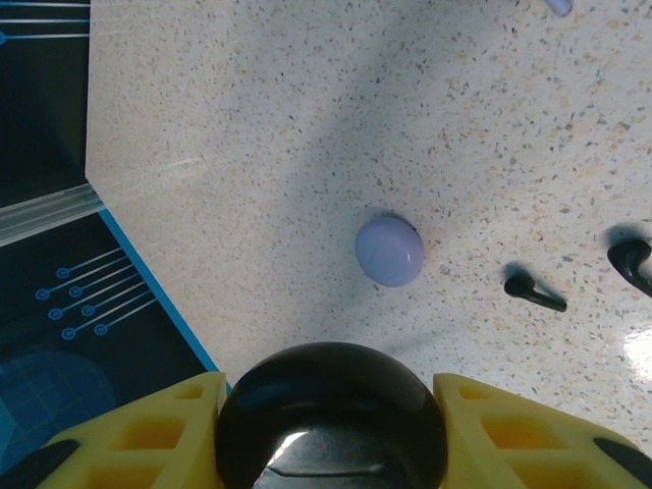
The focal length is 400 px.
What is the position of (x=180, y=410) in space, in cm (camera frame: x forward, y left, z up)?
(7.3, 2.7, -3.0)

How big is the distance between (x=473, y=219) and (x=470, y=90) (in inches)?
2.80

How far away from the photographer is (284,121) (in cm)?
29.8

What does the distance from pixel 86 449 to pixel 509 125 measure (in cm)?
20.8

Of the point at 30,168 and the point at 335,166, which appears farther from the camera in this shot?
the point at 30,168

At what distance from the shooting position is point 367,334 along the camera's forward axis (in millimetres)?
338

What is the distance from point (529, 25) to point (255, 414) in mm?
193

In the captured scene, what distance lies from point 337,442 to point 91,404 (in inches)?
25.17

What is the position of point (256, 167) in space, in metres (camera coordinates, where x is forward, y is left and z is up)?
(0.343, 0.061, 0.070)

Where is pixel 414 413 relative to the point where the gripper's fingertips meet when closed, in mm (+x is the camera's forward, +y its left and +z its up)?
(-17, -15, 3)

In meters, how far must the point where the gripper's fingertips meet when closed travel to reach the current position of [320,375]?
0.019

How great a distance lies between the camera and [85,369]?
59.0 cm

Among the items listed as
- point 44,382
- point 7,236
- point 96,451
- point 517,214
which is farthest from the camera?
point 7,236

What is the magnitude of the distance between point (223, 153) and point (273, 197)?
0.069 metres

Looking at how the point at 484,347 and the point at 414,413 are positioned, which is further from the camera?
the point at 484,347

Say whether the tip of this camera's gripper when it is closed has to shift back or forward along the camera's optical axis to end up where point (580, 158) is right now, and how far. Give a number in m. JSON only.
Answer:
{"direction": "forward", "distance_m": 0.090}

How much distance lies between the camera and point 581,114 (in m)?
0.176

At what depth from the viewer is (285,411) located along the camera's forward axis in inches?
2.92

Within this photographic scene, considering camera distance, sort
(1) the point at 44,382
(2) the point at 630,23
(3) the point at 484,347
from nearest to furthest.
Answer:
(2) the point at 630,23, (3) the point at 484,347, (1) the point at 44,382

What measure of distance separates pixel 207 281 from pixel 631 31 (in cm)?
45.7

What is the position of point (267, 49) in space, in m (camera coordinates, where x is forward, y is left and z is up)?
(0.280, 0.042, 0.141)

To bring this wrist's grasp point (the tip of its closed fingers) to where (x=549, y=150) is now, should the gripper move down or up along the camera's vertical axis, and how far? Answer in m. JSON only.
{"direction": "up", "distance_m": 0.082}

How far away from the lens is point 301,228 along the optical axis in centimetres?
33.8

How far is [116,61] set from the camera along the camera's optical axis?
0.424 meters

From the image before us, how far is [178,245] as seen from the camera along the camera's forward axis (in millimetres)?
514

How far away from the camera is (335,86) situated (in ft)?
0.836
